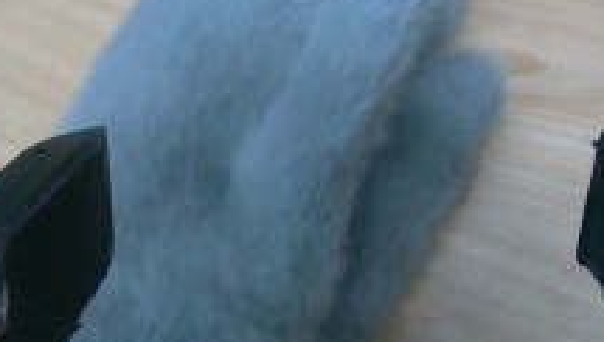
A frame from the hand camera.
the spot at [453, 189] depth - 18 cm.
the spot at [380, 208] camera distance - 17 cm.
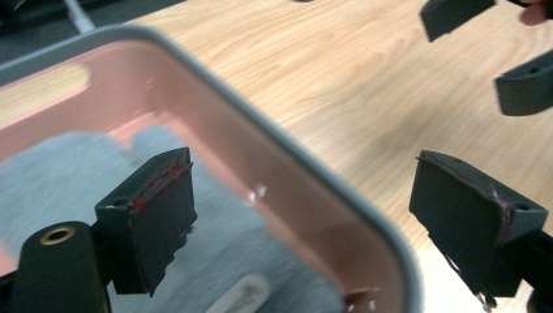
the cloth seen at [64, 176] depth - 20 cm.
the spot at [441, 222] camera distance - 8 cm.
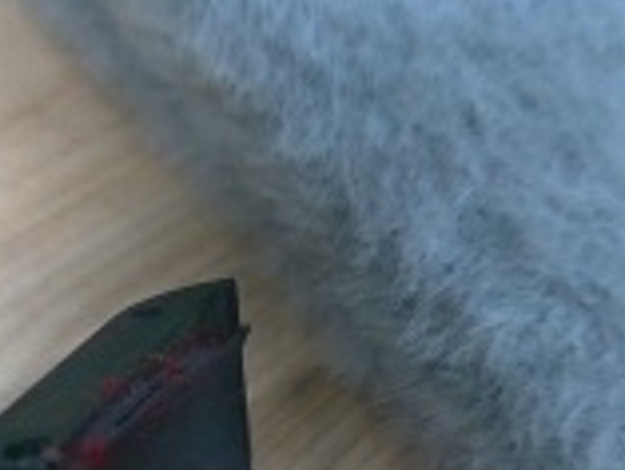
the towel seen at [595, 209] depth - 8 cm.
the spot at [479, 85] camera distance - 9 cm.
